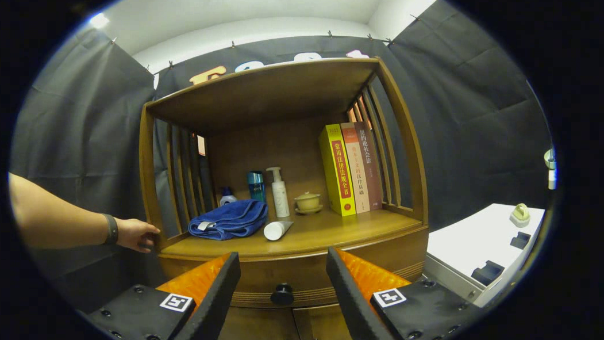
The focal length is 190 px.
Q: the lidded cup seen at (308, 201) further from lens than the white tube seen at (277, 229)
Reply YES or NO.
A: YES
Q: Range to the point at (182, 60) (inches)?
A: Somewhere near 48.1 in.
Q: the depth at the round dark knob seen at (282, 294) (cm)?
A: Looks like 24.4 cm.
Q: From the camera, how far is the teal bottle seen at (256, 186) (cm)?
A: Its depth is about 60.0 cm.
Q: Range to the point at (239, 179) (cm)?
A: It's about 66.6 cm away.
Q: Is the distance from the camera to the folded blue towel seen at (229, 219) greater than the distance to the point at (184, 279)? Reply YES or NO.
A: YES
